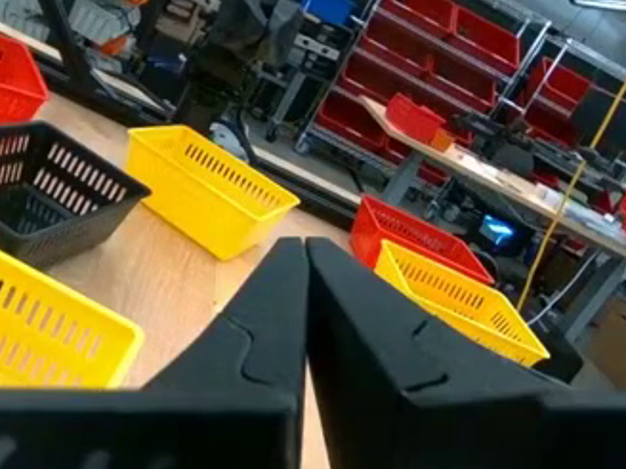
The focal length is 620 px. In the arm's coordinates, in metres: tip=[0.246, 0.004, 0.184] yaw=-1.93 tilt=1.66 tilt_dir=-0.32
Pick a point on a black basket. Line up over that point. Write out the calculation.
Black basket: at (6, 180)
Spot straight below the gripper: below the image
Gap right in the image ≈ -0.128 m
Gap up in the image ≈ 0.344 m
Image right, in the arm's axes = (cos(yaw), sin(yaw)) = (cos(-1.93), sin(-1.93)) = (-0.352, -0.936)
Image up, in the arm's axes = (-sin(yaw), cos(yaw)) = (0.936, -0.352)
Move = gap right × image right + gap up × image up = -0.128 × (-0.352, -0.936) + 0.344 × (0.936, -0.352) = (0.367, -0.001) m
Target = tip + move = (0.246, 0.004) + (0.367, -0.001) = (0.613, 0.003) m
Distance to move = √(0.367² + (-0.001)²) = 0.367 m
Lined up already (within 0.02 m)? 0.367 ≥ 0.02, so no
